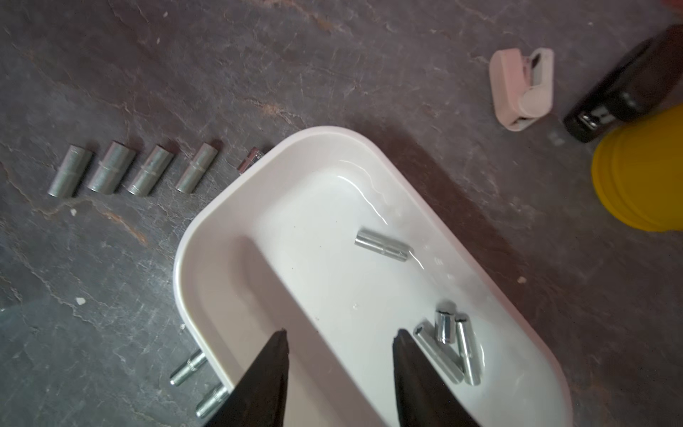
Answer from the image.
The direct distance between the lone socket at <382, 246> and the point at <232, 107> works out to 19 centimetres.
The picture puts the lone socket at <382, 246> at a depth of 21 centimetres.
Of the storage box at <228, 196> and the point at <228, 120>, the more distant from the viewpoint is the point at <228, 120>.
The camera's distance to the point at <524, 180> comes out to 22 centimetres.
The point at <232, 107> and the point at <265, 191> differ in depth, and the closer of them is the point at <265, 191>.
